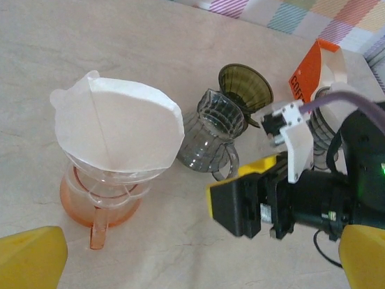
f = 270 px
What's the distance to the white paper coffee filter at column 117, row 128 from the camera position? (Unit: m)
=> 0.250 m
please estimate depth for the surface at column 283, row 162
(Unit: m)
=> 0.283 m
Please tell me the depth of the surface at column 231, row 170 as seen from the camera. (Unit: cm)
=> 38.1 cm
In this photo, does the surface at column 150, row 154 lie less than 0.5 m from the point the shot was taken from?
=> yes
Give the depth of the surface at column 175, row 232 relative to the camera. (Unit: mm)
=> 387 mm
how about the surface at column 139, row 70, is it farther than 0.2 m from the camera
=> yes
